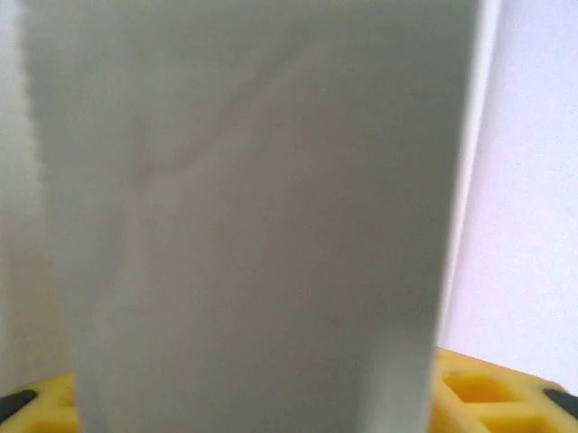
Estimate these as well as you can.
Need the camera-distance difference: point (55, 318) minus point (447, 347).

-0.446 metres

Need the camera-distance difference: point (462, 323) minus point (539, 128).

0.089 metres

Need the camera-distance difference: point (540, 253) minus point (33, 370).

0.356 metres

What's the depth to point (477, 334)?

0.504 metres

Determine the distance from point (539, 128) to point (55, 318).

0.513 metres

